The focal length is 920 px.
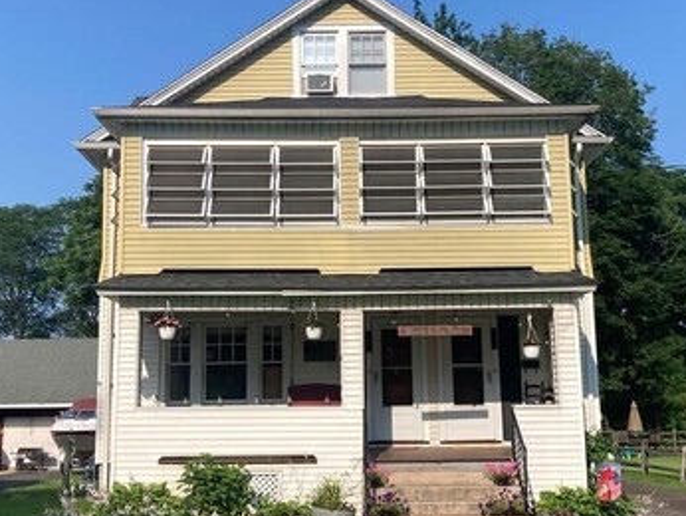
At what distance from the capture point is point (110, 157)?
18783mm

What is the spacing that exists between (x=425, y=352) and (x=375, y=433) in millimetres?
1725

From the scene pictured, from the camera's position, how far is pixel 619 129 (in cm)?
4658

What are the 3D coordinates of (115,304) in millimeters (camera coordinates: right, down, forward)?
(-4039, 825, 16499)

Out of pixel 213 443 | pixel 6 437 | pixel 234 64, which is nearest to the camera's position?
pixel 213 443

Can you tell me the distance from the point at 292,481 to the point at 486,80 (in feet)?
29.0

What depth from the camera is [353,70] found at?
18895 millimetres

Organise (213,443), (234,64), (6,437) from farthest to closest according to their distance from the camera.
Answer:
1. (6,437)
2. (234,64)
3. (213,443)

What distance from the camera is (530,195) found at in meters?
17.1

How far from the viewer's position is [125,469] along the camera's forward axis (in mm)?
14953

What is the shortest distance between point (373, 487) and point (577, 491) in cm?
316

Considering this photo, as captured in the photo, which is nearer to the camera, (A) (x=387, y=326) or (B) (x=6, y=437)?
(A) (x=387, y=326)

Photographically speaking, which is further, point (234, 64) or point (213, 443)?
point (234, 64)

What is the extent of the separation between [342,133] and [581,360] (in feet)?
19.9

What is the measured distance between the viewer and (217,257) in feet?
55.7

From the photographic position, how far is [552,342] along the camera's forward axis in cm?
1561

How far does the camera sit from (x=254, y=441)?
49.1 feet

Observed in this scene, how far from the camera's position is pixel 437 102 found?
18.1 m

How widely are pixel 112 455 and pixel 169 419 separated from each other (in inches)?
43.5

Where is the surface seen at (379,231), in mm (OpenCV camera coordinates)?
(682, -499, 17015)

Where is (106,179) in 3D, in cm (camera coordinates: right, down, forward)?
(-506, -168, 1977)

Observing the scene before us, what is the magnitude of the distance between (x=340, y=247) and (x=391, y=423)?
11.0 ft
